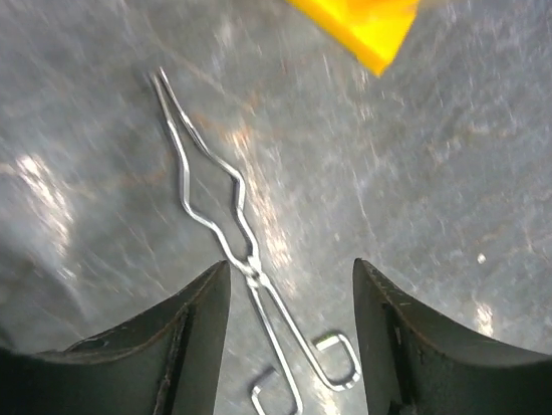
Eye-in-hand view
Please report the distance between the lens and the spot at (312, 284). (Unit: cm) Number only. 24.8
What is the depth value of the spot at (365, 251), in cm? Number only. 25.7
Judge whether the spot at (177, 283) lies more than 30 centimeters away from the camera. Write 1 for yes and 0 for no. 0
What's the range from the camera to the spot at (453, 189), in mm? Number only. 273
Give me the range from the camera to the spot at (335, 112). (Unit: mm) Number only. 227
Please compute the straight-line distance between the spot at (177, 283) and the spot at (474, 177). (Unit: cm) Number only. 21.6
